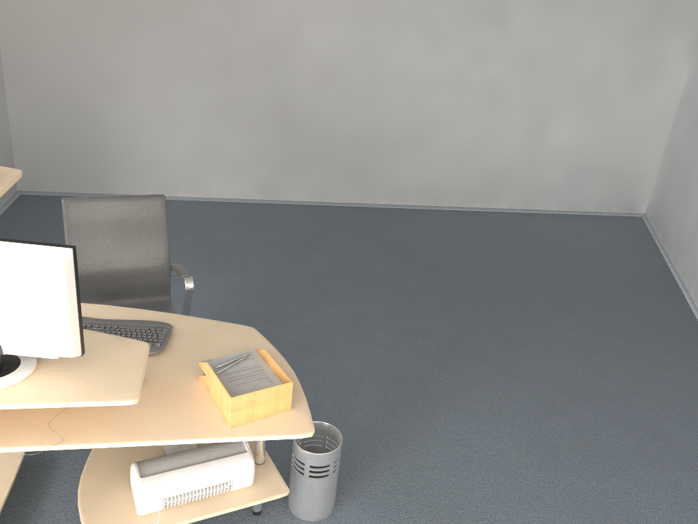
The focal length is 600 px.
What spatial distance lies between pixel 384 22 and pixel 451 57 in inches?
30.9

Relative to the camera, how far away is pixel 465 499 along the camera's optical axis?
9.18ft

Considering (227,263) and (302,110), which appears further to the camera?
(302,110)

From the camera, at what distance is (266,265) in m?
4.96

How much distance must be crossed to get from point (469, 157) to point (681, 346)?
3065 millimetres

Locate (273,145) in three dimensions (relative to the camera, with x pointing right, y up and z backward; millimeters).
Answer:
(-771, 1190, -6188)

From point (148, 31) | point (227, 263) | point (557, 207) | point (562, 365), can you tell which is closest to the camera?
point (562, 365)

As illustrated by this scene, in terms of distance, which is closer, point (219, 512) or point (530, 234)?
point (219, 512)

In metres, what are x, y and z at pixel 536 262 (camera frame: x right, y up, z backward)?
(1.74, 0.00, -5.62)

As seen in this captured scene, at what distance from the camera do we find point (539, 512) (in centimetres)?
277

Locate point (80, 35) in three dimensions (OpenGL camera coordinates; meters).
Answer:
(-2.42, 2.04, -5.45)

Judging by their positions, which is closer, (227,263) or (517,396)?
(517,396)

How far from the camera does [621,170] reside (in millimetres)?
7063

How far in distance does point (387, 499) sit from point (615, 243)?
15.1 feet

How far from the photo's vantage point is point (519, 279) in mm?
5216

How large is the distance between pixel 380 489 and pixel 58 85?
15.7 ft

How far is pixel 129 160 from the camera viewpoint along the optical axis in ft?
19.6

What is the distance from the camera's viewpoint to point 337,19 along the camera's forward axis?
19.0ft

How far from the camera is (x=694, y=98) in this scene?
20.6ft

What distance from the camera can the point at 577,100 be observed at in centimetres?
660

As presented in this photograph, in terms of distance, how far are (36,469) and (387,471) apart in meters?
1.60

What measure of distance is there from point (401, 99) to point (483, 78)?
90 centimetres

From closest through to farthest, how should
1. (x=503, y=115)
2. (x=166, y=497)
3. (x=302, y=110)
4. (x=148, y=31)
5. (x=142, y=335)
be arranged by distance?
(x=166, y=497), (x=142, y=335), (x=148, y=31), (x=302, y=110), (x=503, y=115)
